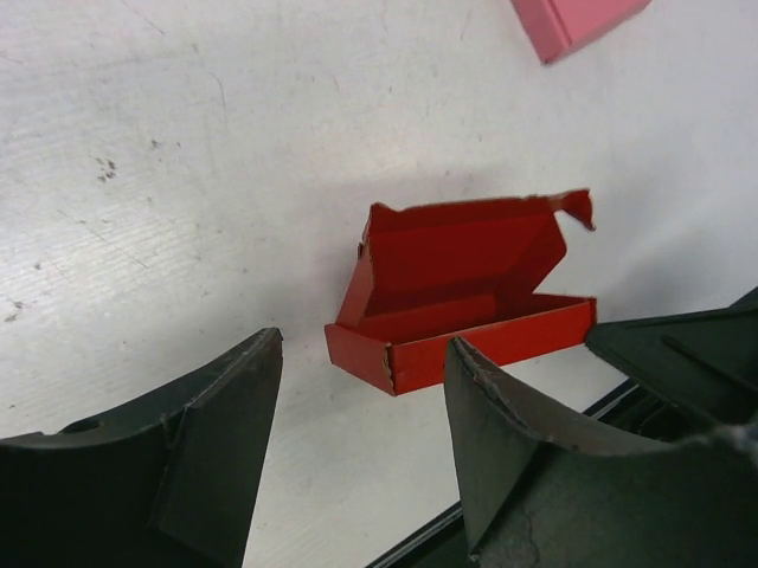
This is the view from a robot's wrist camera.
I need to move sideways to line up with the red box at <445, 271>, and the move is 4.4 centimeters to the right.
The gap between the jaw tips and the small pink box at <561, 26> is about 29.6 centimeters.
